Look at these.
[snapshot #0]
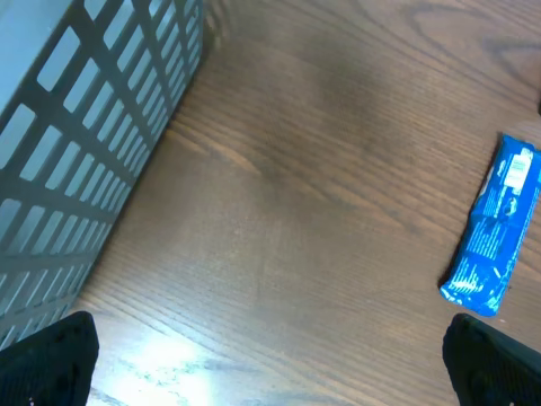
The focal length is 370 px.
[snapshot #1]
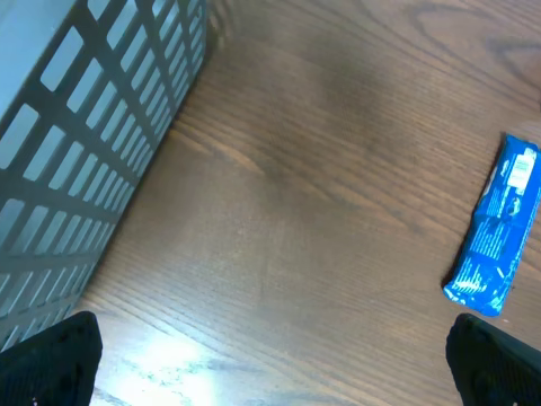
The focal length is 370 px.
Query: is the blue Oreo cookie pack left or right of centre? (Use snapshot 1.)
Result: Right.
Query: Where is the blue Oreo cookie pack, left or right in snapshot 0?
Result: Right.
